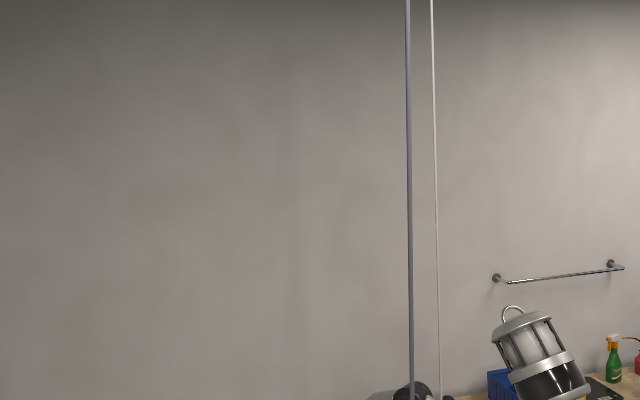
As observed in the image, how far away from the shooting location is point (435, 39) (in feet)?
7.112

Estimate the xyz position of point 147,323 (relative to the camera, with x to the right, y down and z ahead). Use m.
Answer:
(-0.662, 0.474, 2.027)

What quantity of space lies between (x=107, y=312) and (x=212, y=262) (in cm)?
42.7

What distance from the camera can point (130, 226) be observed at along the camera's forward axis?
1.972m

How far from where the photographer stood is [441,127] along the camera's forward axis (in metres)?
2.217

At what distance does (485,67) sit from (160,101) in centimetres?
133.5

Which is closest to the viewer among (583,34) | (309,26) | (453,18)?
(309,26)

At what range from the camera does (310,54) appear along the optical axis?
2.056 meters

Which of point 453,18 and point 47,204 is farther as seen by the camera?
point 453,18

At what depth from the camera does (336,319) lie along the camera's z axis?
7.234 ft

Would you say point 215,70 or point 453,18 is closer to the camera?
point 215,70

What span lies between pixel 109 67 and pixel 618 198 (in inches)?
89.46

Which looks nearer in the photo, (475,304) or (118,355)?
(118,355)

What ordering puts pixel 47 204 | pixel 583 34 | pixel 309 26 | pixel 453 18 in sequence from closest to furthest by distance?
pixel 47 204 < pixel 309 26 < pixel 453 18 < pixel 583 34

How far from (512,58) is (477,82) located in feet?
0.632

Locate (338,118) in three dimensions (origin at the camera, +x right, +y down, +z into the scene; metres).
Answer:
(0.074, -0.326, 2.110)

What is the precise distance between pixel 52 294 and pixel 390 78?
1.534 meters

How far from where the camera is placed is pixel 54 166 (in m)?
1.889

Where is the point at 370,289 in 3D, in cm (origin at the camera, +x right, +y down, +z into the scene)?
(21.3, 37.7, 222.5)

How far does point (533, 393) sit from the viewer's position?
1124mm

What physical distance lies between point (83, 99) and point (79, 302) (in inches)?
29.34

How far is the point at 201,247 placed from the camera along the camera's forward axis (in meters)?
2.042

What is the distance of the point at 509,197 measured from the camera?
2330mm
